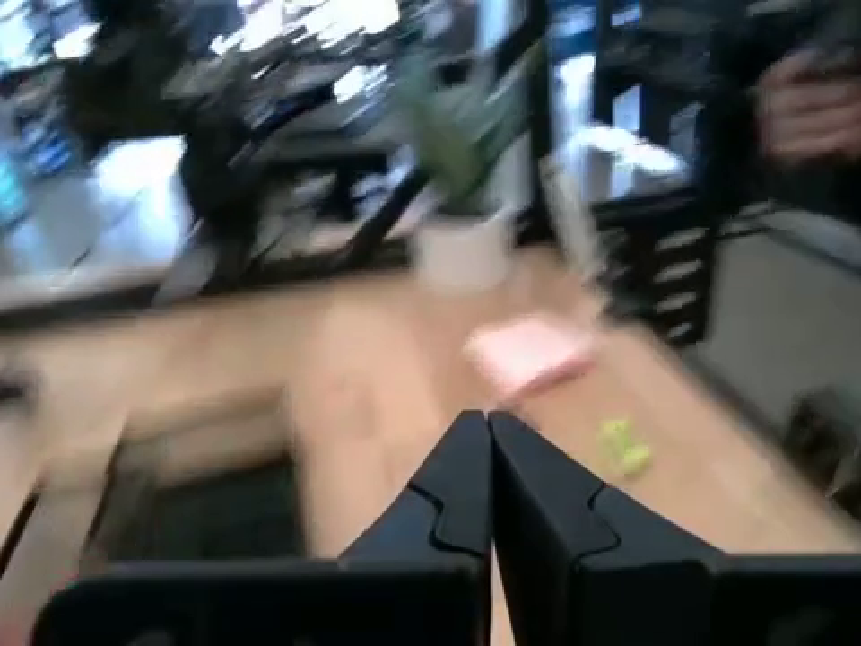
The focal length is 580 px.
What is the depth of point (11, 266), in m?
3.196
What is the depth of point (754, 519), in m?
0.318
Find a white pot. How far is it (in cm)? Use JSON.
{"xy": [461, 244], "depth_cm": 56.6}
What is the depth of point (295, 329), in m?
0.572
